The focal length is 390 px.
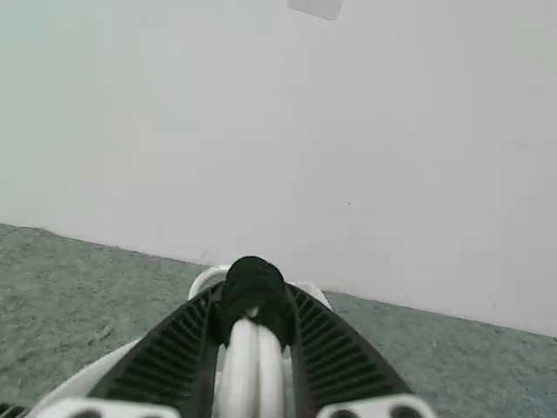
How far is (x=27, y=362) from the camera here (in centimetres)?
35.0

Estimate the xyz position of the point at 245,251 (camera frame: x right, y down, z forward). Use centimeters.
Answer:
(-5.5, 5.5, 51.6)

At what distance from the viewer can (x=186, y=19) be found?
42.5 cm

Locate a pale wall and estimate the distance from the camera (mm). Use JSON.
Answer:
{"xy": [348, 131], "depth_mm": 453}

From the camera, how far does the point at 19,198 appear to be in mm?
506

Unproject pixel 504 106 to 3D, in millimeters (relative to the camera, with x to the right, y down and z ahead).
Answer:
(238, -113, 431)

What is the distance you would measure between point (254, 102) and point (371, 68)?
0.440 ft

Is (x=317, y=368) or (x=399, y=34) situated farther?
(x=399, y=34)

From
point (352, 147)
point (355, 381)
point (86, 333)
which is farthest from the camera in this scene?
point (352, 147)

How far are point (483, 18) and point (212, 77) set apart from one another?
0.292 m

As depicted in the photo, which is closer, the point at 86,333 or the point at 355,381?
the point at 355,381

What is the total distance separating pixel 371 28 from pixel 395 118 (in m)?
0.099

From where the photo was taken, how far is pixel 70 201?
505mm

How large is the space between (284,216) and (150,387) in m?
0.415

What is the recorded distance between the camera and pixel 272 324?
0.110m

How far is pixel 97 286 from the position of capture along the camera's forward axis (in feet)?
1.523

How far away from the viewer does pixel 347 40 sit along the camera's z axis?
421mm

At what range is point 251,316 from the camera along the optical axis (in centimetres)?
11.0
